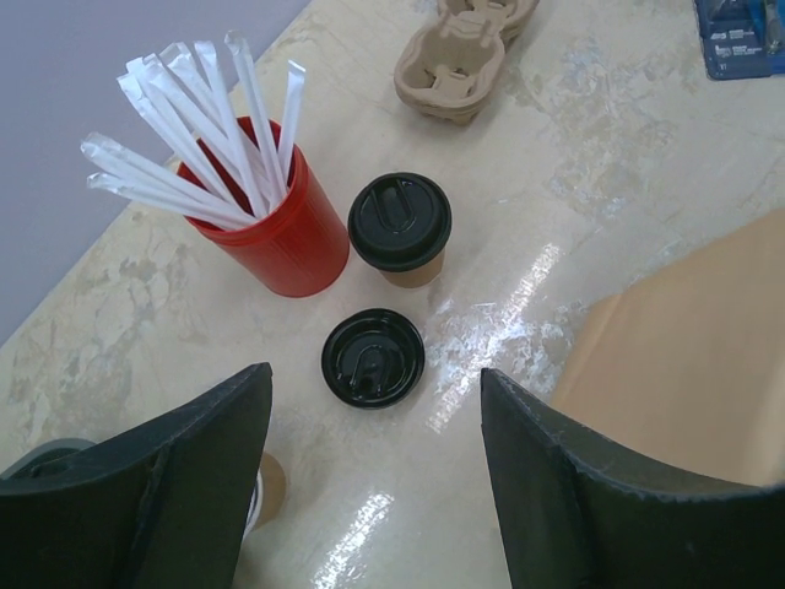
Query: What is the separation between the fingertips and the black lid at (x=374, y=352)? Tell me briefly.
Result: Close to 29.2cm.
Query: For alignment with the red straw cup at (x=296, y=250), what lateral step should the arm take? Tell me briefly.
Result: Around 8.0cm left.
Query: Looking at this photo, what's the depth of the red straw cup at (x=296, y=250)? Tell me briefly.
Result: Its depth is about 41.3cm.
